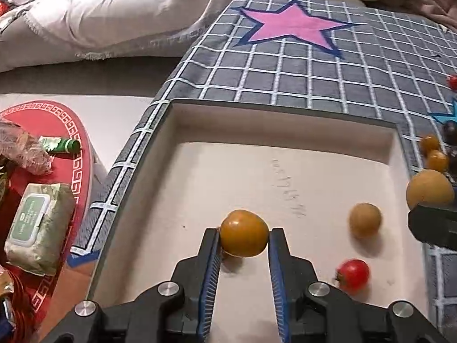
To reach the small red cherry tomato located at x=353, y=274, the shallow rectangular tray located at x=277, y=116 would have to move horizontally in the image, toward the right.
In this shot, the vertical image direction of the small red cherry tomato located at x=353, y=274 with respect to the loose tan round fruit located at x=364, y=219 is down.
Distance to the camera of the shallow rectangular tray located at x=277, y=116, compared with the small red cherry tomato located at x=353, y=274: farther.
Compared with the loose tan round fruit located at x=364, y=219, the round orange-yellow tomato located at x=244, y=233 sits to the left in the photo.
